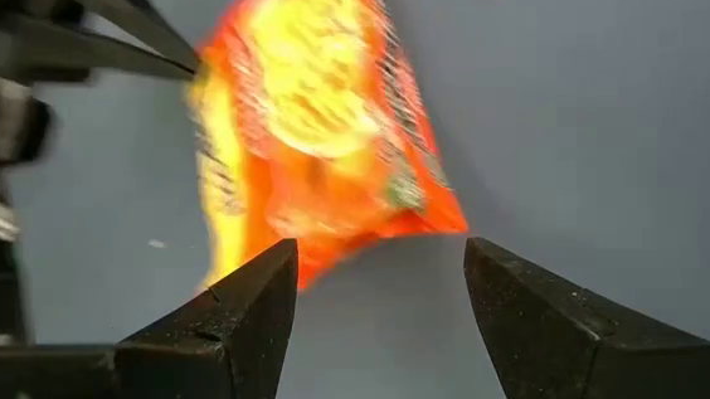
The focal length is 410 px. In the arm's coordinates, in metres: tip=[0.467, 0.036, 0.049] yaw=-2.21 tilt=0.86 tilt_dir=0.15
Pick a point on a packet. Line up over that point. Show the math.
Packet: at (322, 174)
Going straight down, the gripper lands at: (460, 265)
Error right in the image ≈ -0.034 m
Error up in the image ≈ 0.031 m
Image right, in the arm's axes = (cos(yaw), sin(yaw)) = (cos(-2.21), sin(-2.21)) = (-0.597, -0.803)
Image up, in the arm's axes = (-sin(yaw), cos(yaw)) = (0.803, -0.597)
Move = error right × image right + error up × image up = -0.034 × (-0.597, -0.803) + 0.031 × (0.803, -0.597) = (0.045, 0.009) m
Goal = tip + move = (0.467, 0.036) + (0.045, 0.009) = (0.512, 0.045) m
Distance to move = √(0.045² + 0.009²) = 0.046 m
Lined up before moving (within 0.02 m)? 0.046 ≥ 0.02, so no
